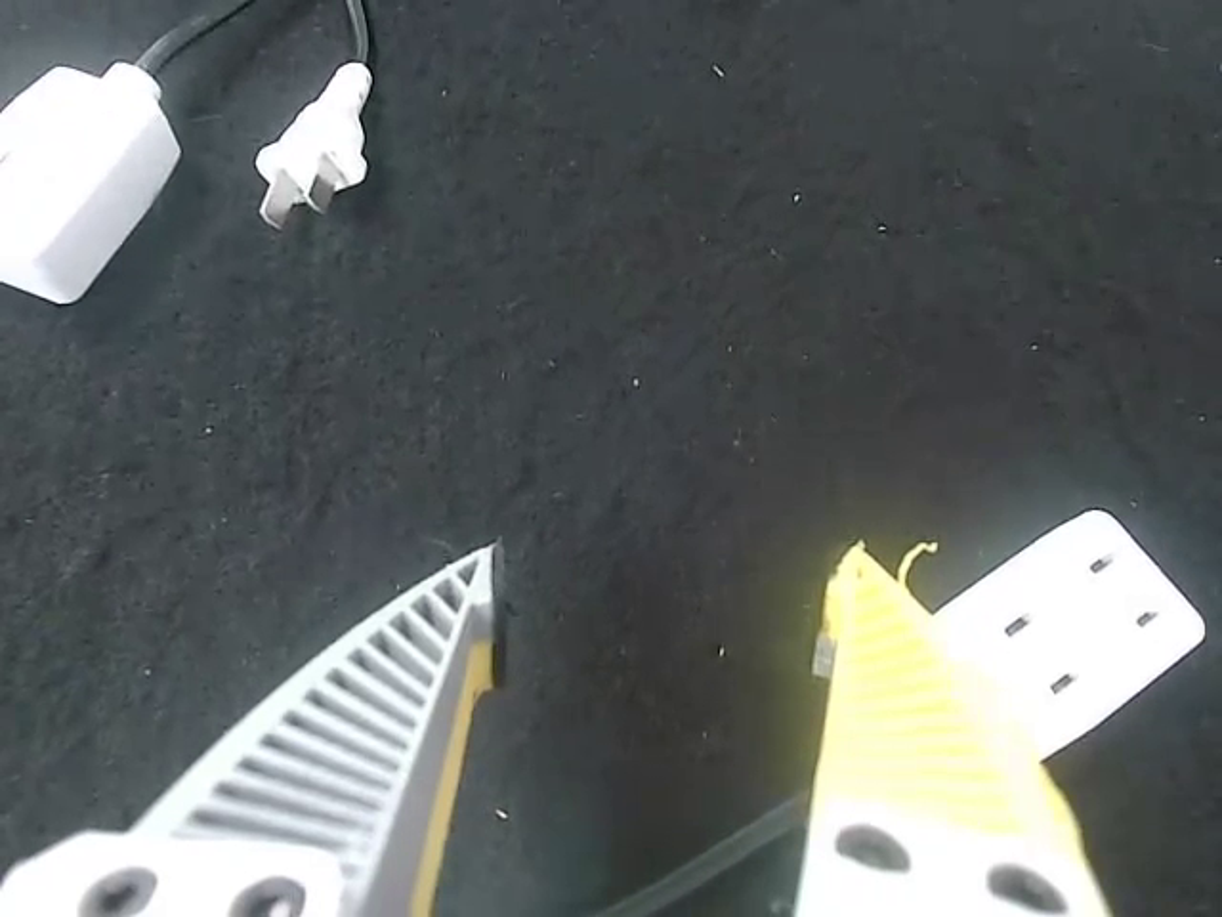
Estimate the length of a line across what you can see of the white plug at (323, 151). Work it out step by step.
Physical size ≈ 2.1 cm
Opposite edges: (293, 122), (357, 183)
Size in pixels = √((357 − 293)² + (183 − 122)²) = 88 px
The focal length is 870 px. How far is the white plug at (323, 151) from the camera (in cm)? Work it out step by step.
Depth = focal length × physical size / size in pixels = 870 × 2.1 / 88 = 20.8 cm
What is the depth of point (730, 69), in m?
0.243
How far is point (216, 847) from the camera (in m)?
0.074
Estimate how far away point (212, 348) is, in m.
0.193
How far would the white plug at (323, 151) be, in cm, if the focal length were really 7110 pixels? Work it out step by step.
Depth = focal length × physical size / size in pixels = 7110 × 2.1 / 88 = 169.7 cm
